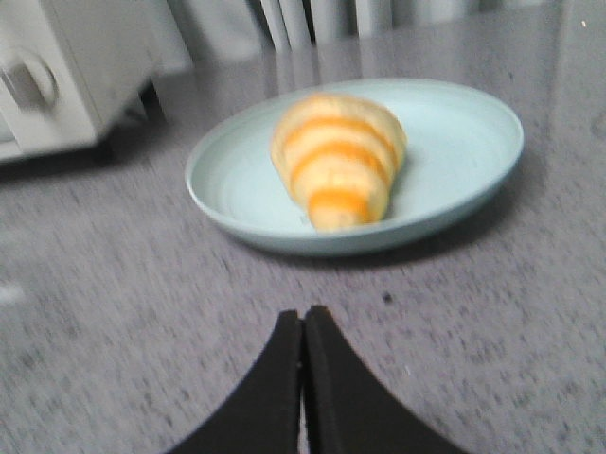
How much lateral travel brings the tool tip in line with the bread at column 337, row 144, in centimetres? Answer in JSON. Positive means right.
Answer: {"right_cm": 1.8}
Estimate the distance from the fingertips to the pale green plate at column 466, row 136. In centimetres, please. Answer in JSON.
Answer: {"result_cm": 23.4}
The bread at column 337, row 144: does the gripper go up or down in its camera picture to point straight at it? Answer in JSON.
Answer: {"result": "up"}
